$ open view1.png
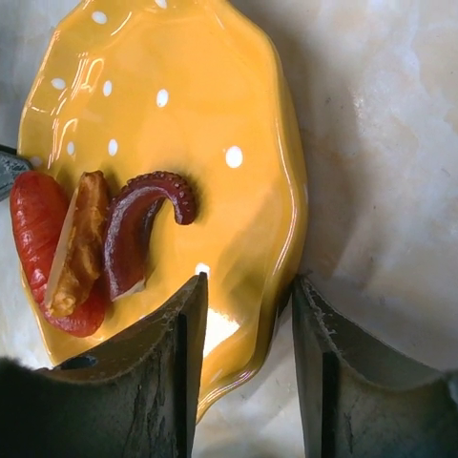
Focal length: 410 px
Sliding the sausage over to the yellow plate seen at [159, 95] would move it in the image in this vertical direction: up.
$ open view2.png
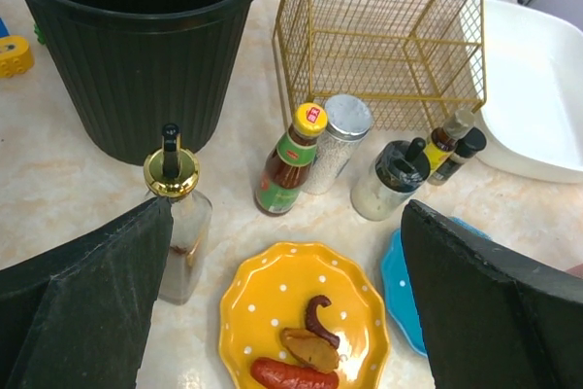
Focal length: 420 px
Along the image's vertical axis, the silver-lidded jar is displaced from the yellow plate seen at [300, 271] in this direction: up.
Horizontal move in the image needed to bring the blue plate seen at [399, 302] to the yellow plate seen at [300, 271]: left.
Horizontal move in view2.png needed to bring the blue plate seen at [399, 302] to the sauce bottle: left.
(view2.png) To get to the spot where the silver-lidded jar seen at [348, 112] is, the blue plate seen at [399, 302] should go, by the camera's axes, 0.07 metres to the left, 0.23 metres up and 0.04 metres back.
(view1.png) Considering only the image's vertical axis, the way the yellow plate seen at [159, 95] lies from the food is up.
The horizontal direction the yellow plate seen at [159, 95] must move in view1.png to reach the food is left.
